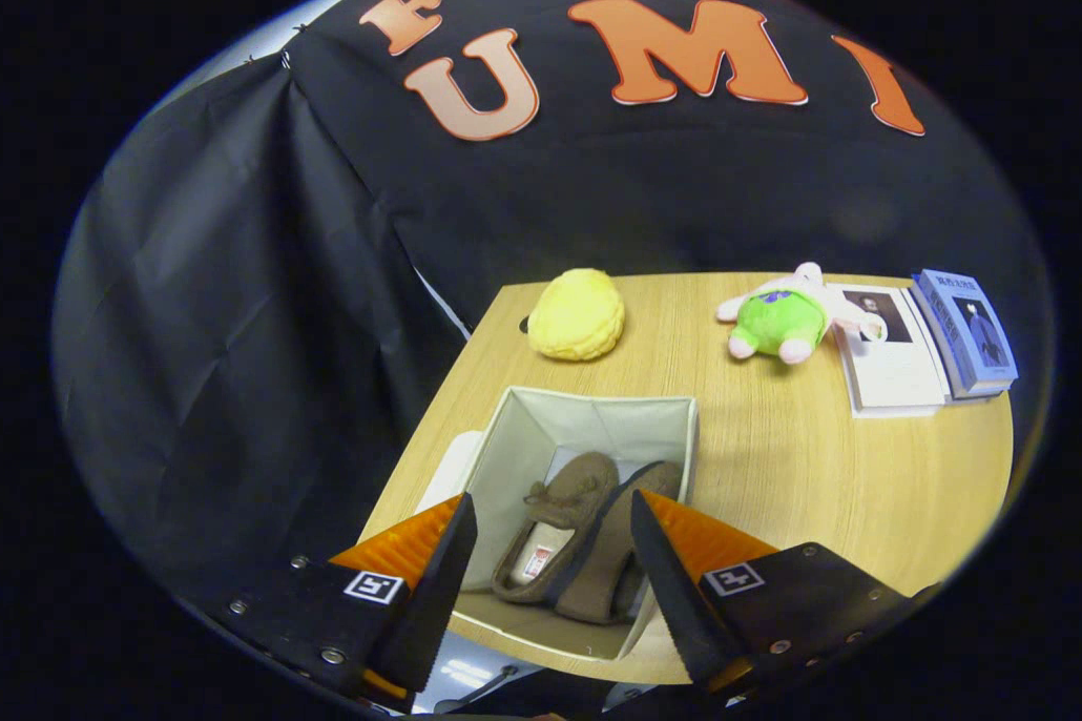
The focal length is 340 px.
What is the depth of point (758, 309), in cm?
38.2
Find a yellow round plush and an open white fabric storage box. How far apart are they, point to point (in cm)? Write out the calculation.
Yellow round plush: at (578, 314), depth ≈ 48.6 cm
Open white fabric storage box: at (594, 411), depth ≈ 31.1 cm
Offset across the image ≈ 12.6 cm
Depth offset = 48.6 - 31.1 = 17.5 cm
Distance = sqrt(offset across the image^2 + depth offset^2) = sqrt(12.6^2 + 17.5^2) = 21.6 cm
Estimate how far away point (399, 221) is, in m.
0.816
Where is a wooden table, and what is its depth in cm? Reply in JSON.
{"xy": [814, 469], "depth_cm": 28.8}
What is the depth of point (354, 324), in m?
0.781
